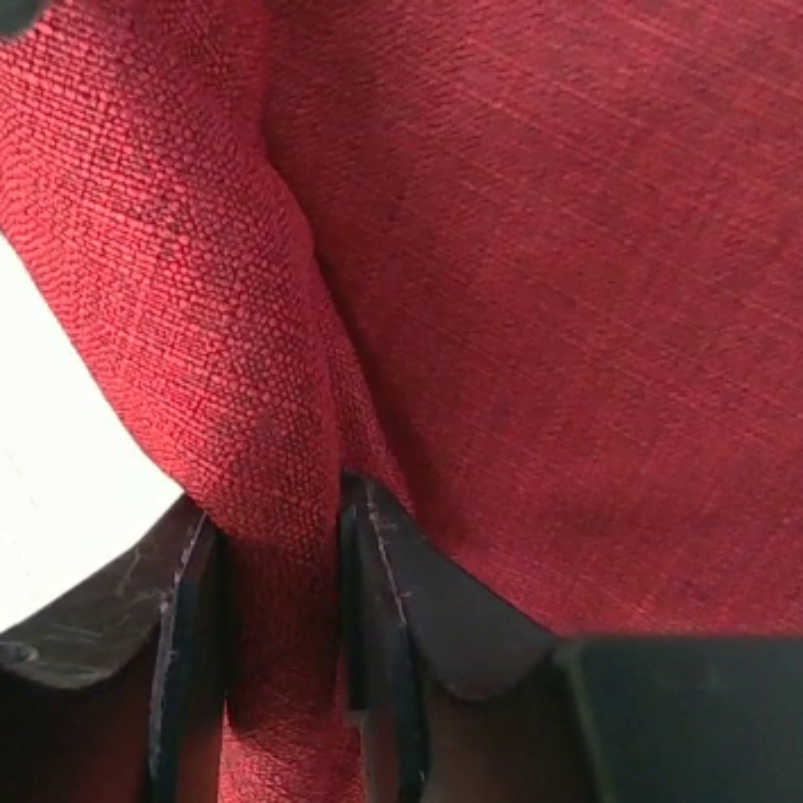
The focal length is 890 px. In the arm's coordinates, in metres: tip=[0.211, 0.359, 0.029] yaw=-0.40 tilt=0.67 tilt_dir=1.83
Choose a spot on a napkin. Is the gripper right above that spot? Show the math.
Napkin: at (670, 187)
Spot straight below the gripper: (324, 468)
Error right in the image ≈ 0.051 m
Error up in the image ≈ 0.053 m
Image right, in the arm's axes = (cos(yaw), sin(yaw)) = (cos(-0.40), sin(-0.40)) = (0.921, -0.389)
Image up, in the arm's axes = (-sin(yaw), cos(yaw)) = (0.389, 0.921)
Move = error right × image right + error up × image up = 0.051 × (0.921, -0.389) + 0.053 × (0.389, 0.921) = (0.068, 0.029) m
New position = tip + move = (0.211, 0.359) + (0.068, 0.029) = (0.279, 0.388) m
Length of the move = √(0.068² + 0.029²) = 0.074 m
Lined up (within 0.02 m)? 0.074 ≥ 0.02, so no
